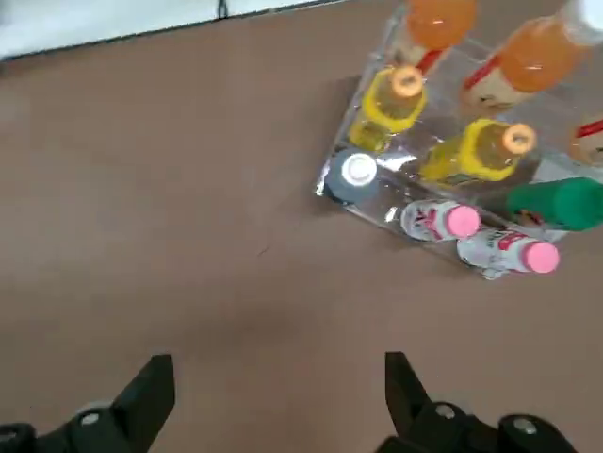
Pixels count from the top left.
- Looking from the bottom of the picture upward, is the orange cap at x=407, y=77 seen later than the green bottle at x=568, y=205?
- yes
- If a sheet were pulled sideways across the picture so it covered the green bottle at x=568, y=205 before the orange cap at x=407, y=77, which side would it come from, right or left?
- right
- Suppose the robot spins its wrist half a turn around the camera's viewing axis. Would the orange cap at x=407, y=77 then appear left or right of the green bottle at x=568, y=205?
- right
